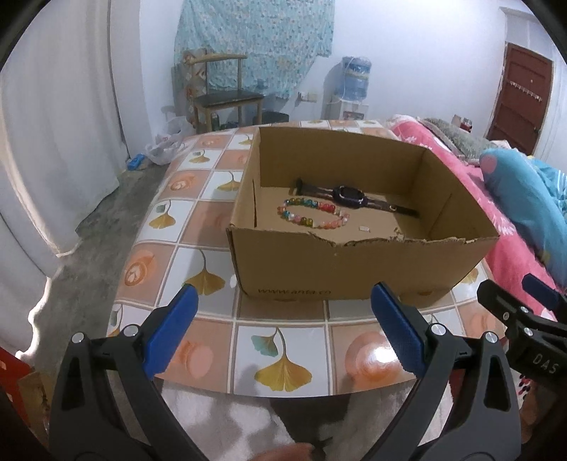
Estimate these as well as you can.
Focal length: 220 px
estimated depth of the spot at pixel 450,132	561 millimeters
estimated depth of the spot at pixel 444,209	270 millimeters
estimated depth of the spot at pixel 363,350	190 millimeters
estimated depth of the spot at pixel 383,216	337 millimeters
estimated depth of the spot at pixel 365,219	329 millimeters
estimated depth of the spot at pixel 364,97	1525 millimeters
